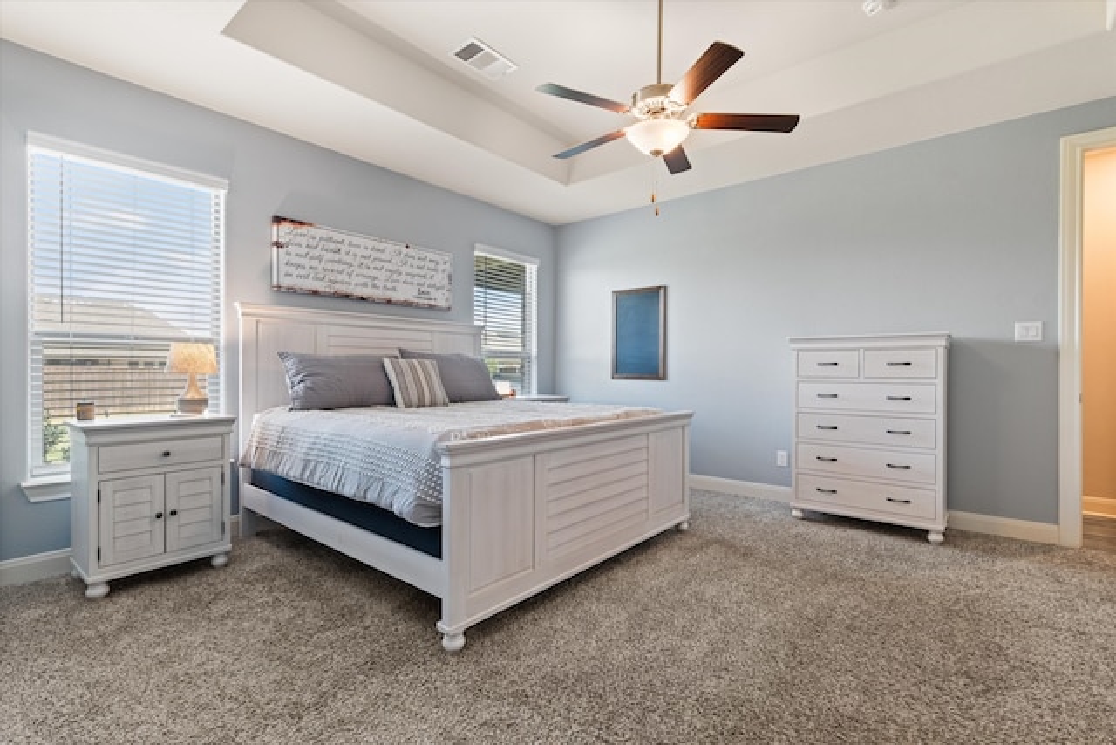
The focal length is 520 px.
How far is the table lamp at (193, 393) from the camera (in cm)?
268.0
